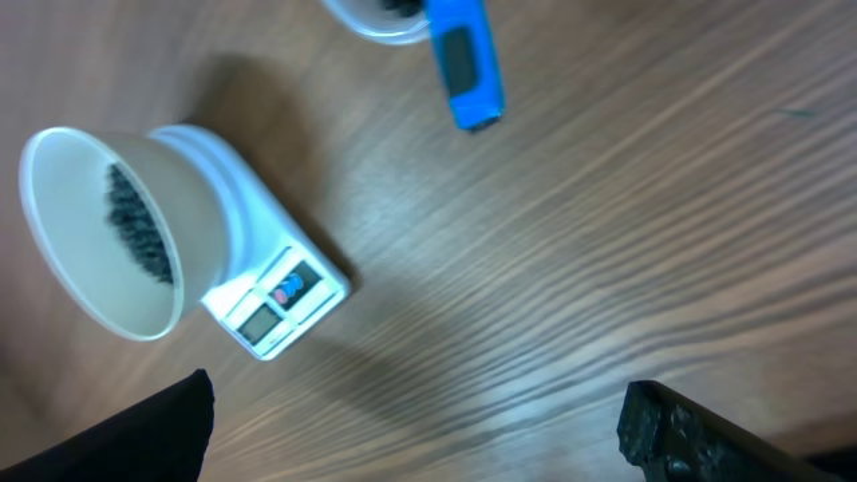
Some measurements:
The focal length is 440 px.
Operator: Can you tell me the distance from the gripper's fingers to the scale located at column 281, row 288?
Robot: 12.2 inches
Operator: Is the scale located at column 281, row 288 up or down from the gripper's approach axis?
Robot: down
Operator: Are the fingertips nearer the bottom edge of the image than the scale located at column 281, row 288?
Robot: yes
